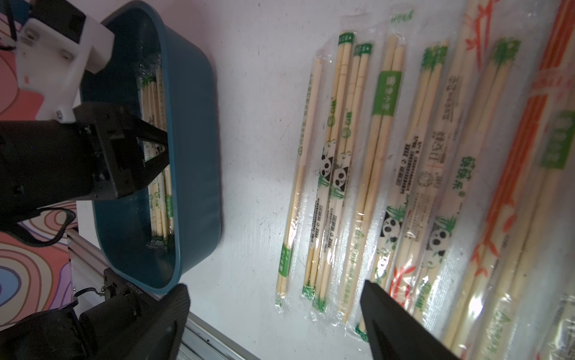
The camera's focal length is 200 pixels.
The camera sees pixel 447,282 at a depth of 0.134 metres.
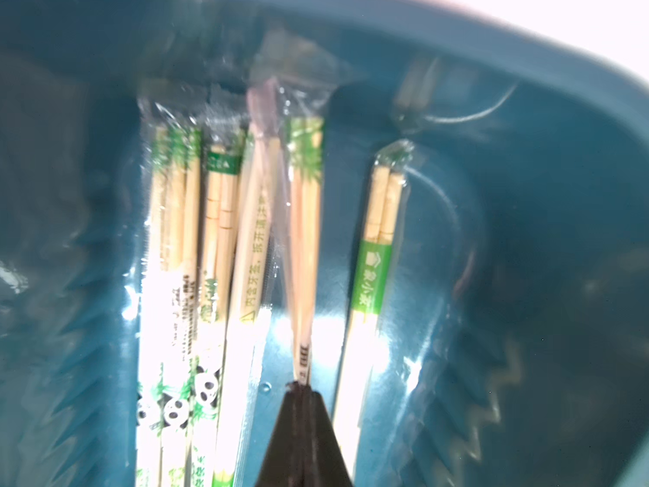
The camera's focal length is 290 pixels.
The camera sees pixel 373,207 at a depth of 0.107 metres.
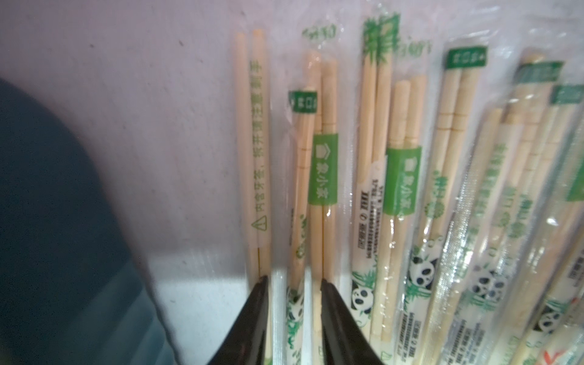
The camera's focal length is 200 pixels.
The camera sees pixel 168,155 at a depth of 0.079 metres.
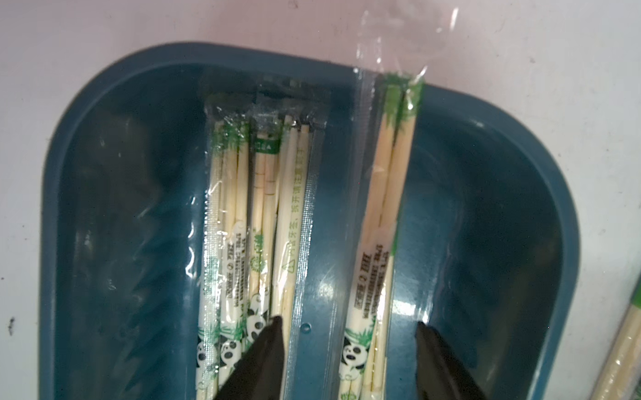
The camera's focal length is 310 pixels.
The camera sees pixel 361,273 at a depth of 0.111 metres.
